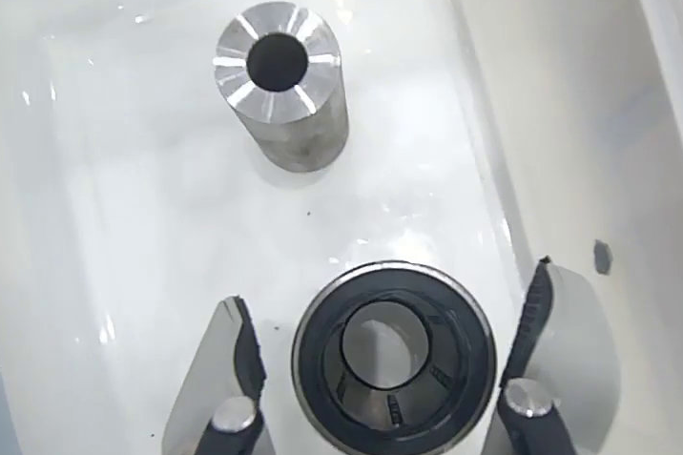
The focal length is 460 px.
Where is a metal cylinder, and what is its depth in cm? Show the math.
Position in the image: (276, 57)
Opposite edges: (222, 94), (342, 80)
Span in pixels = sqrt((342 - 222)**2 + (94 - 80)**2) = 121 px
Real span ~ 3.5 cm
Depth = focal length * real span / span in pixels = 460 * 3.5 / 121 = 13.3 cm
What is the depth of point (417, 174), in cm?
18.6
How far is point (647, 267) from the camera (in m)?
0.121
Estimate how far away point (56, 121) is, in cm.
17.9
